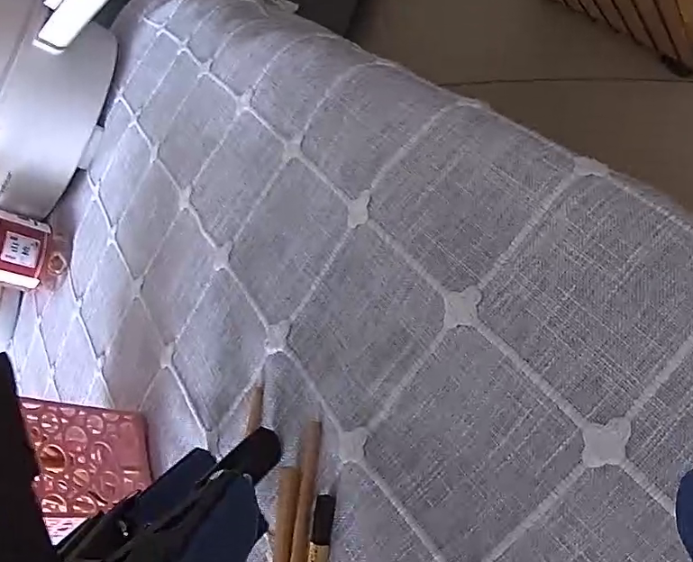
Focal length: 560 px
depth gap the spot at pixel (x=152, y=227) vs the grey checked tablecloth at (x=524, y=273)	7.3 inches
